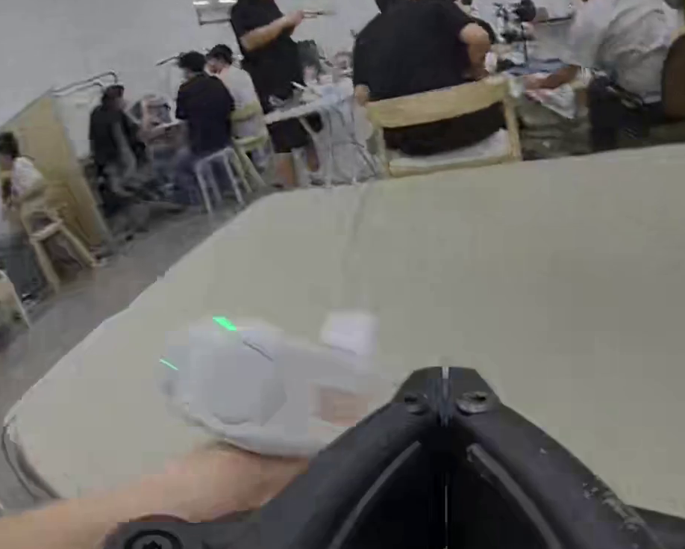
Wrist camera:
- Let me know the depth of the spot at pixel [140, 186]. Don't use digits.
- Three hundred fifty-five centimetres.
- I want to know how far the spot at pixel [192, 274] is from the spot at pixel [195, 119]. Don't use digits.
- Two hundred thirty-one centimetres.
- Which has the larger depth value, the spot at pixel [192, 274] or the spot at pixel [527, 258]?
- The spot at pixel [192, 274].
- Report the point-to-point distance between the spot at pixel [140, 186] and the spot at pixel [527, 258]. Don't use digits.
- Three hundred sixty-three centimetres.
